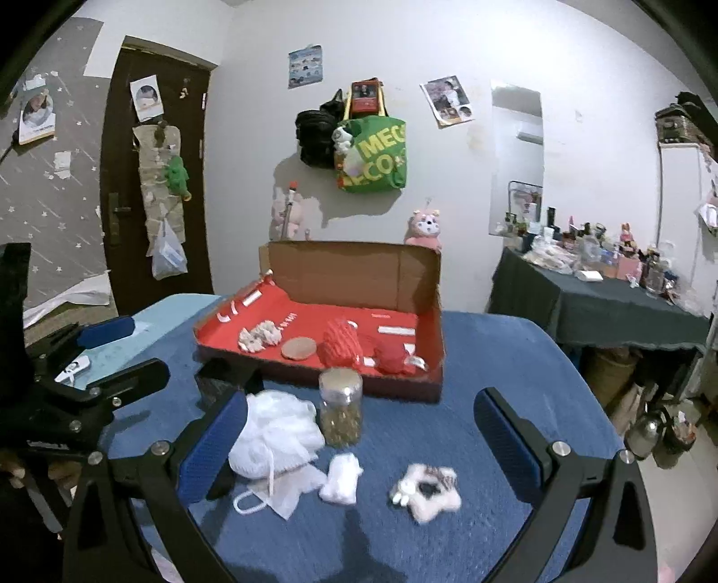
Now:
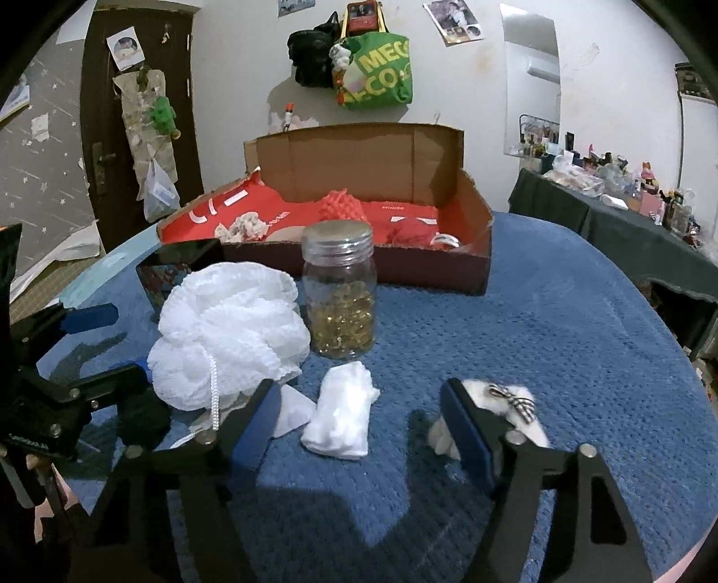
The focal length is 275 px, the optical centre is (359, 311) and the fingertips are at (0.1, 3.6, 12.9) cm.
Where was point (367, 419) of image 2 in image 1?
[356, 485]
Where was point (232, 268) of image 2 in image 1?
[279, 401]
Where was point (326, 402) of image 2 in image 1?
[332, 475]
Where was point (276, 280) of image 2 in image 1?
[306, 409]
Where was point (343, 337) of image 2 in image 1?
[342, 435]
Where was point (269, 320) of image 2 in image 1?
[303, 433]
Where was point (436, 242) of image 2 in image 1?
[408, 363]
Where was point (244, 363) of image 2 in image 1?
[289, 455]
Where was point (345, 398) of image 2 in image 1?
[344, 473]
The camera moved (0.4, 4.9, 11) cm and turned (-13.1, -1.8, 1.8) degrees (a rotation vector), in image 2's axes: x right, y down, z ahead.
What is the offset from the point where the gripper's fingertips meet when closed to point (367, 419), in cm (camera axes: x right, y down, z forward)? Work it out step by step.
Same point in image 1: (356, 485)
Lens distortion: too large to triangulate
Depth ≈ 12.1 cm
Right of the camera ≈ 0.4 cm
Down from the camera ≈ 5.0 cm
From the fingertips = (right, down, depth) - fingertips = (0.4, 5.0, 12.1) - (0.1, 3.6, 12.9) = (0.3, 1.4, -0.8) cm
Is that point where the fingertips would close? maybe
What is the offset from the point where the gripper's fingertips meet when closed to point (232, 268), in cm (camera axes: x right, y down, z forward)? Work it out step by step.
Same point in image 1: (279, 401)
Lens distortion: too large to triangulate
Depth ≈ 13.0 cm
Right of the camera ≈ -6.6 cm
Down from the camera ≈ -2.2 cm
From the fingertips = (right, down, depth) - fingertips = (-6.6, -2.2, 13.0) - (0.1, 3.6, 12.9) = (-6.7, -5.8, 0.1) cm
Is that point where the fingertips would close? no
